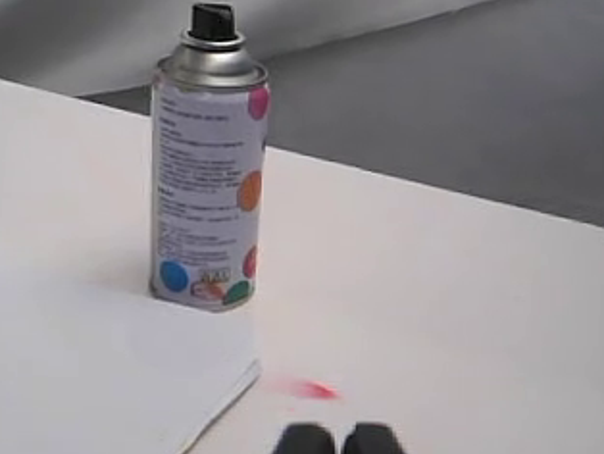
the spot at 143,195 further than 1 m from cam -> No.
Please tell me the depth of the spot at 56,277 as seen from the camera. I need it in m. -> Close to 0.540 m.
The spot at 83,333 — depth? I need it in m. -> Maybe 0.490 m.
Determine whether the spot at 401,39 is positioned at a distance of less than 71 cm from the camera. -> No.
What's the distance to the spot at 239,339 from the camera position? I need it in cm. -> It's 49.8 cm away.
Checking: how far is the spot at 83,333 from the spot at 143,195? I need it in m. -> I get 0.179 m.
